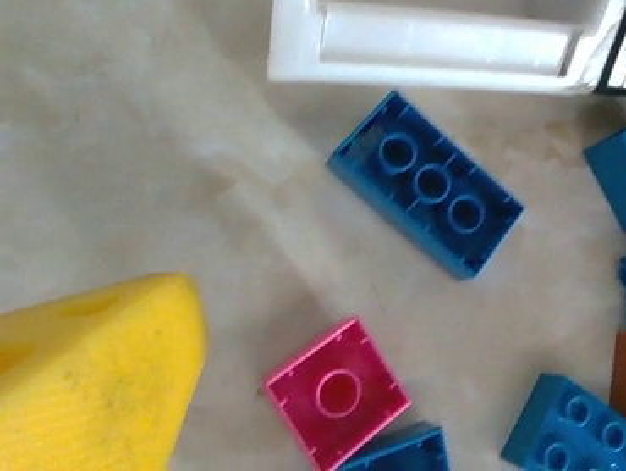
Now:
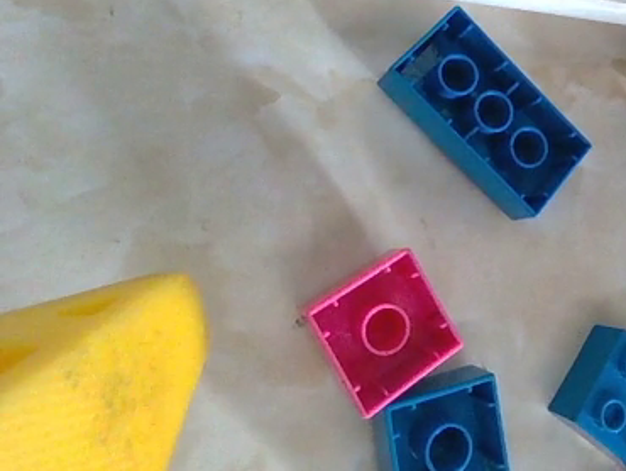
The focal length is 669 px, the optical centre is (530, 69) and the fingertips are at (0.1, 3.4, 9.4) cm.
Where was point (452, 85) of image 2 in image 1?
[393, 162]
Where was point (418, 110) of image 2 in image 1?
[363, 187]
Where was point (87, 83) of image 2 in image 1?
[54, 186]
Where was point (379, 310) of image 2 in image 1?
[332, 376]
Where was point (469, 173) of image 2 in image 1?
[413, 241]
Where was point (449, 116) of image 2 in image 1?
[390, 191]
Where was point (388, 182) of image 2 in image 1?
[339, 254]
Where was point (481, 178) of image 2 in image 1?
[424, 245]
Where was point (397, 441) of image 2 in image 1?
out of view
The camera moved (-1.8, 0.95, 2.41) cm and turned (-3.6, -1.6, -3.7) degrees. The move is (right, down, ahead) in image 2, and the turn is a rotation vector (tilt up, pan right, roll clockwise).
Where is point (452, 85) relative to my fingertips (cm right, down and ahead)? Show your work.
In image 1: (393, 162)
Lens distortion: small
Without the rotation = (393, 162) rotated by (3.6, 1.6, 3.7) degrees = (409, 111)
Disparity in x = 409 − 452 = -43 px
Pixels from centre = 409 − 530 = -121 px
Depth = (focal length × move right − pixels from centre × move ahead) / disparity = (669 × (-1.8) − (-121) × 2.41) / (-43) = (-1204.2 − (-291.61)) / (-43) = -912.59 / (-43) = 21.2 cm
Right of the camera = (x − centre x) × depth / focal length = (452 − 530) × 21.2 / 669 = -2.5 cm
Down from the camera = (y − centre y) × depth / focal length = (85 − 69) × 21.2 / 669 = 0.5 cm
From the fingertips = (right, down, depth) − fingertips = (-2.5, 0.5, 21.2) − (0.1, 3.4, 9.4) = (-2.6, -2.9, 11.8) cm
Between the fingers? no
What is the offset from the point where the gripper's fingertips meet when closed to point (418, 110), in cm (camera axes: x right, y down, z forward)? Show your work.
In image 1: (363, 187)
Lens distortion: small
Without the rotation = (363, 187) rotated by (3.6, 1.6, 3.7) degrees = (378, 133)
Disparity in x = 378 − 418 = -40 px
Pixels from centre = 378 − 530 = -152 px
Depth = (focal length × move right − pixels from centre × move ahead) / disparity = (669 × (-1.8) − (-152) × 2.41) / (-40) = (-1204.2 − (-366.32)) / (-40) = -837.88 / (-40) = 20.9 cm
Right of the camera = (x − centre x) × depth / focal length = (418 − 530) × 20.9 / 669 = -3.5 cm
Down from the camera = (y − centre y) × depth / focal length = (110 − 69) × 20.9 / 669 = 1.3 cm
From the fingertips = (right, down, depth) − fingertips = (-3.5, 1.3, 20.9) − (0.1, 3.4, 9.4) = (-3.6, -2.1, 11.5) cm
Between the fingers? no
